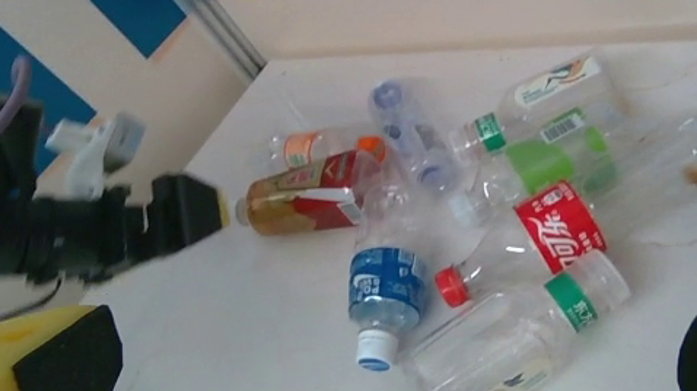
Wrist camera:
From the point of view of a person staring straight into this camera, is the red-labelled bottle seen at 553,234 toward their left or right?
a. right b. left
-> b. left
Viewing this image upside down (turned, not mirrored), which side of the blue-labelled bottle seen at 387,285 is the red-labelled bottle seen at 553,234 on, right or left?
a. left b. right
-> a. left
